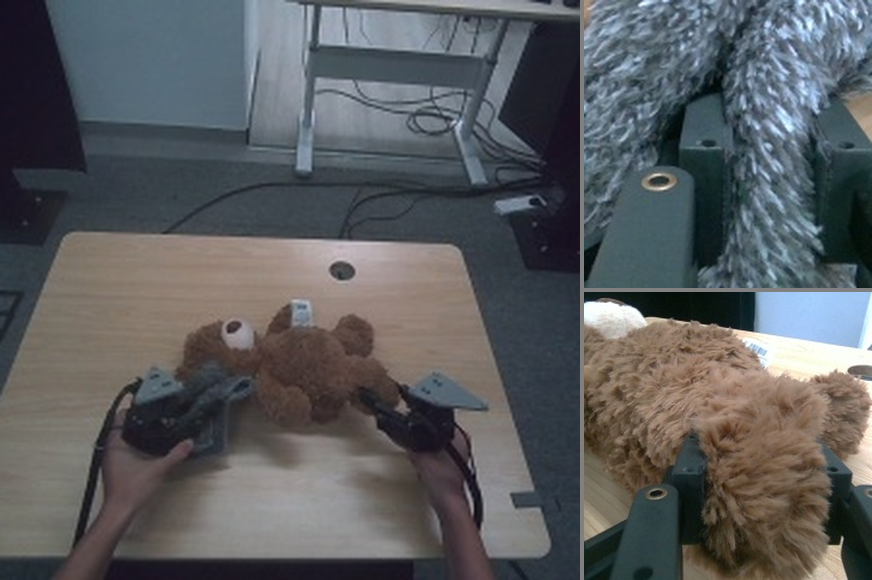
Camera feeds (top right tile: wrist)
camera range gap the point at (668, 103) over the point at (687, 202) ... 2.8 centimeters.
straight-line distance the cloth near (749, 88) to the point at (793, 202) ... 2.7 centimeters.
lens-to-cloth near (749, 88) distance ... 9.4 centimeters.
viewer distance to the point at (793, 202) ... 8.5 centimeters.
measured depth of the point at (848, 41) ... 9.7 centimeters.
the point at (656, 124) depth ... 10.0 centimeters.
